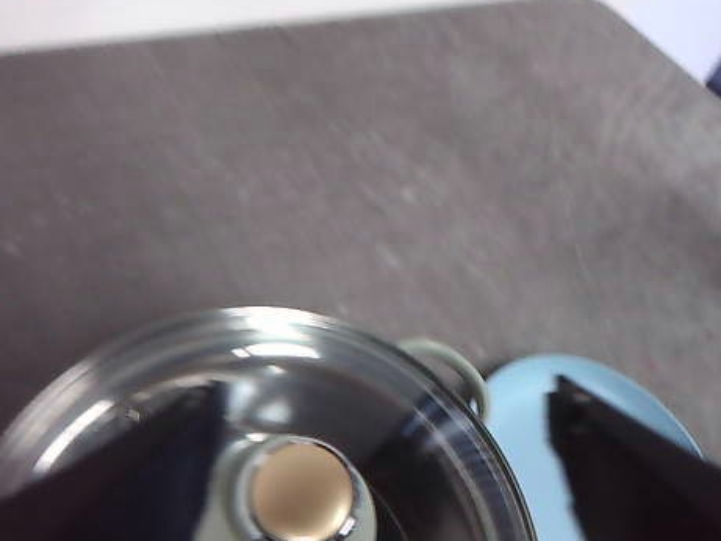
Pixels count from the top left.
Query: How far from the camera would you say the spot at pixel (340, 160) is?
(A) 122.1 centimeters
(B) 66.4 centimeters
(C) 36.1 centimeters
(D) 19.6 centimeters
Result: (B) 66.4 centimeters
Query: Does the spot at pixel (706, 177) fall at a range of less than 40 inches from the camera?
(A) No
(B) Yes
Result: (B) Yes
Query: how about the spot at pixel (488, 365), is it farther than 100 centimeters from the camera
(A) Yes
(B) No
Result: (B) No
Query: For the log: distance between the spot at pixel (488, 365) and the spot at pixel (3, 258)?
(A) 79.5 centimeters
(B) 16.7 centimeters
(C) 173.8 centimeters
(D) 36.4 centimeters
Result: (D) 36.4 centimeters
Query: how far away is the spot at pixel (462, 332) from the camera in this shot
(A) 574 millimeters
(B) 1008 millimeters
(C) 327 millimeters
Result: (A) 574 millimeters
